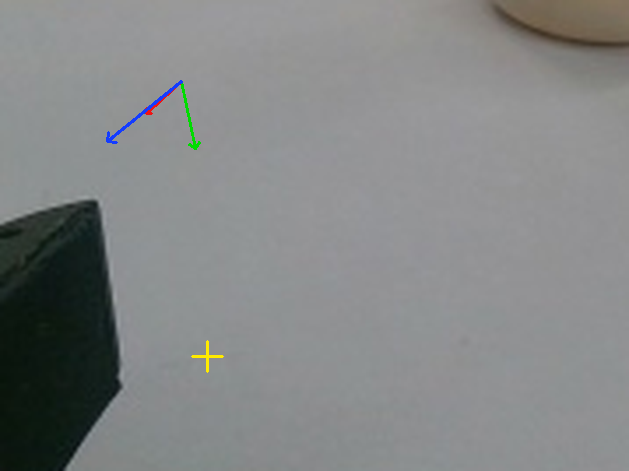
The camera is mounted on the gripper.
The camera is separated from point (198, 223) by 0.236 meters.
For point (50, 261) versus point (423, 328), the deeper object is point (423, 328).
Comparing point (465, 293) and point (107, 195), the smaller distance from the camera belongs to point (465, 293).
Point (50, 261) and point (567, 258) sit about 0.173 meters from each other.
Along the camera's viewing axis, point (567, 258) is 0.221 meters out.
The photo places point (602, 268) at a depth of 0.217 meters.
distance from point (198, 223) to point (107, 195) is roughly 0.033 meters
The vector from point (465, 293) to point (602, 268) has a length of 0.044 meters.
